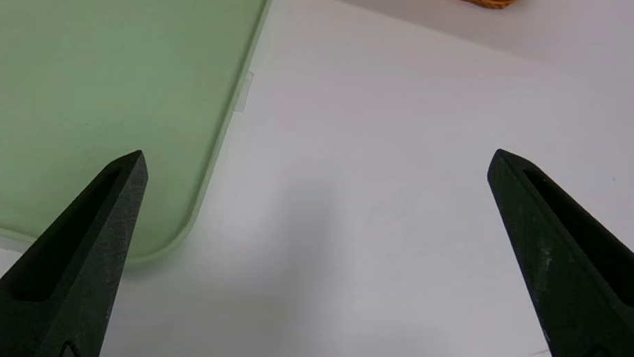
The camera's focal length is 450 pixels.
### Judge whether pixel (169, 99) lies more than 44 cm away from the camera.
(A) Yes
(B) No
(B)

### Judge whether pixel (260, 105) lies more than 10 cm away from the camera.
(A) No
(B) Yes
(B)

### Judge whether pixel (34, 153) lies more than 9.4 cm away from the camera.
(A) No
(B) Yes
(B)

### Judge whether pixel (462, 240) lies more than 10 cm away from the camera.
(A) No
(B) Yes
(B)

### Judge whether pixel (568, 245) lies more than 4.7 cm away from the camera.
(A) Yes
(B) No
(A)

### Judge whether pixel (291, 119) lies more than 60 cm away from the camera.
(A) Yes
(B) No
(B)

